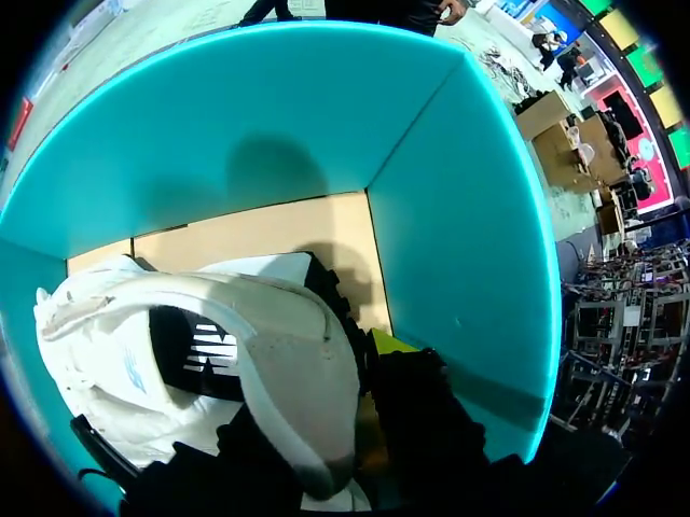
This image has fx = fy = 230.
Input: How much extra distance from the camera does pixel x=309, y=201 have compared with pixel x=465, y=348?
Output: around 3.3 inches
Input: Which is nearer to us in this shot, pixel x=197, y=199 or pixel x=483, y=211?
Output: pixel x=483, y=211
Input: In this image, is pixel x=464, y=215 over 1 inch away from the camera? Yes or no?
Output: yes
